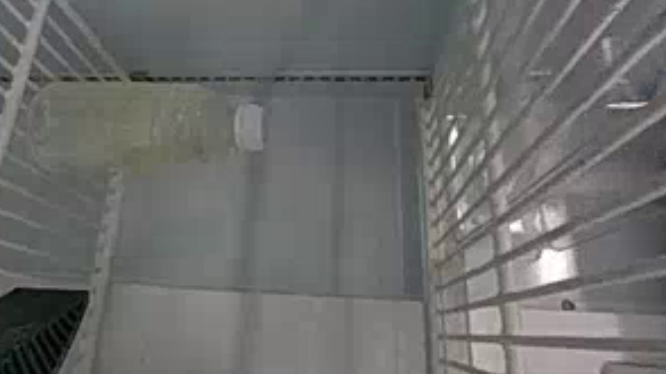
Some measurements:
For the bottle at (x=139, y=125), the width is 0.05 metres.
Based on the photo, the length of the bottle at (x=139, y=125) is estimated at 0.15 metres.
